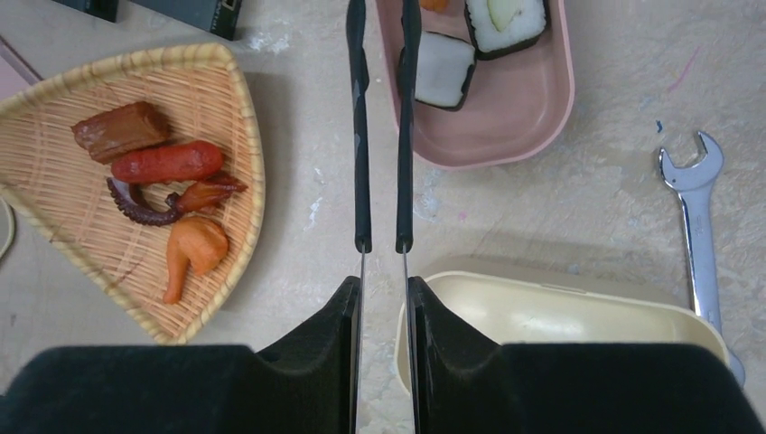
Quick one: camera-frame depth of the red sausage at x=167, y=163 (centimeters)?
about 28.0 centimeters
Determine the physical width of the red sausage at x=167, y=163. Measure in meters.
about 0.025 meters
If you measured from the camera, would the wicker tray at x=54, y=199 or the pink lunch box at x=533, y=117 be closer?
the pink lunch box
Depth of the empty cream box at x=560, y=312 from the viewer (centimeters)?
about 27.1 centimeters
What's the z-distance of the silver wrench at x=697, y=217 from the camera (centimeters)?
about 24.2 centimeters
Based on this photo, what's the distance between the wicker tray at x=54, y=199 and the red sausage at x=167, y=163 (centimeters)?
about 11.8 centimeters
